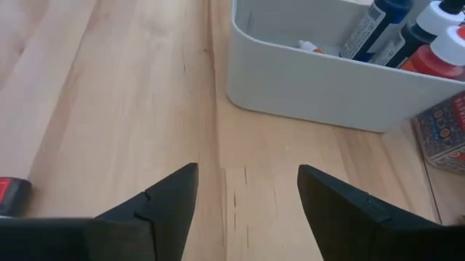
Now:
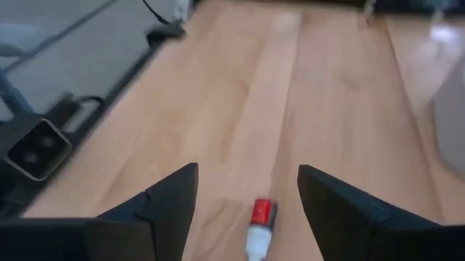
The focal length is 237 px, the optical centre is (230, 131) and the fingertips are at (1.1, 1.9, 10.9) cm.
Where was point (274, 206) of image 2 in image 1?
[19, 186]
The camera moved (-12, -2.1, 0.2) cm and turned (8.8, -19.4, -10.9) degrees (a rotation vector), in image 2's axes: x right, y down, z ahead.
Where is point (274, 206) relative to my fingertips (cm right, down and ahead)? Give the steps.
Match in image 1: (19, 186)
Lens distortion: small
Without the rotation = (19, 186) rotated by (-8.8, 19.4, 10.9) degrees = (121, 183)
Disparity in x = 121 - 274 = -153 px
Pixels from centre = 121 - 230 = -109 px
Depth = (focal length * move right - pixels from centre * move ahead) / disparity = (237 * (-12) - (-109) * 0.2) / (-153) = (-2844 - (-21.8)) / (-153) = -2822.2 / (-153) = 18.4 cm
Right of the camera = (x - centre x) * depth / focal length = (274 - 230) * 18.4 / 237 = 3.4 cm
Down from the camera = (y - centre y) * depth / focal length = (206 - 131) * 18.4 / 237 = 5.8 cm
Offset = (right, down, depth) - fingertips = (3.4, 5.8, 18.4) - (1.1, 1.9, 10.9) = (2.3, 3.9, 7.5) cm
Between the fingers? no
